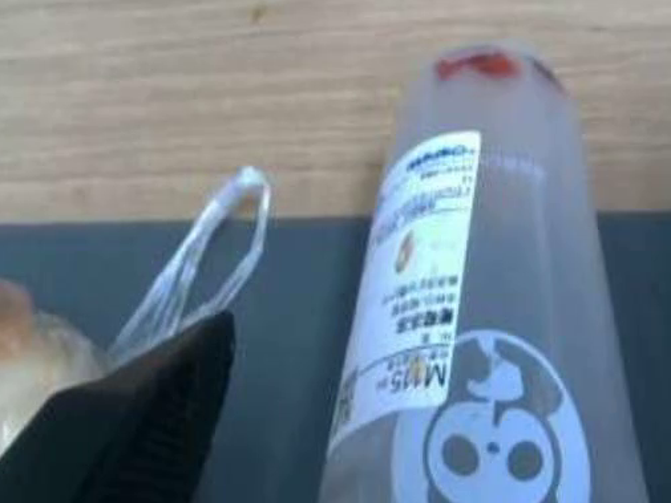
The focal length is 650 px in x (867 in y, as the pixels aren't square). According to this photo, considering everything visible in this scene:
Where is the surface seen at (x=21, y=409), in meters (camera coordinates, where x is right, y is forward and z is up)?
(-0.075, 0.169, -0.029)

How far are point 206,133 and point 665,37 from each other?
177mm

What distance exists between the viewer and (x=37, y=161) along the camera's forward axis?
262 millimetres

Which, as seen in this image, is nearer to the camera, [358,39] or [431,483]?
[431,483]

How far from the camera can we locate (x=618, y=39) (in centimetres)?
24.0

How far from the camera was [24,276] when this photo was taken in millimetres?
240

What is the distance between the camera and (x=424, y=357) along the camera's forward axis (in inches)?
5.08

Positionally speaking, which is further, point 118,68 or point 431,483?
point 118,68

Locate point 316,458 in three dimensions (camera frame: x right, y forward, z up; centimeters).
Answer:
(-0.5, 19.8, -4.8)

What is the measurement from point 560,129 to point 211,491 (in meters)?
0.129

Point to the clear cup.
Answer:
(479, 412)

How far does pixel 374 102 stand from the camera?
248 mm

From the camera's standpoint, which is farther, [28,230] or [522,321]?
[28,230]

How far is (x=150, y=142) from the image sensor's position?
0.257 m

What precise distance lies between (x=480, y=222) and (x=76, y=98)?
0.188 meters

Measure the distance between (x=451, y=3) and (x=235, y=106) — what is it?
0.090 metres

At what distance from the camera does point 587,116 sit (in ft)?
0.750

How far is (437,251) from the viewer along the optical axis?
141 millimetres
